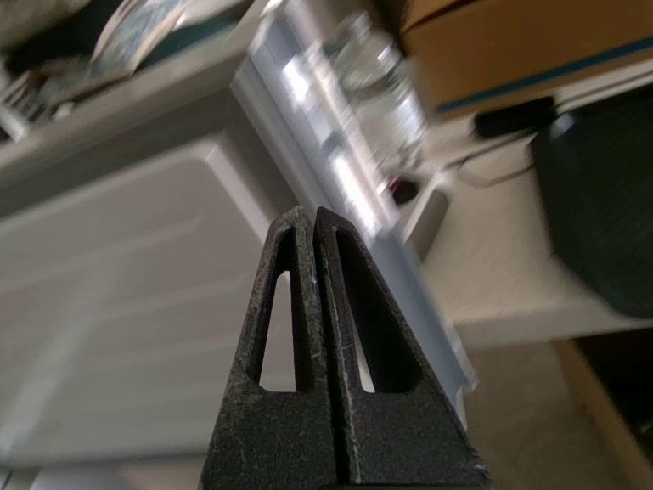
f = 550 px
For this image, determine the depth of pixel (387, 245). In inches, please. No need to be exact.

15 inches

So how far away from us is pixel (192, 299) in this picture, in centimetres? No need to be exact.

40 centimetres

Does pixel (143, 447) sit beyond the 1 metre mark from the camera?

No

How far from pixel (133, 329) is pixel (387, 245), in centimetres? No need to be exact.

22 centimetres

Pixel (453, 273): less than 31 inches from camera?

Yes

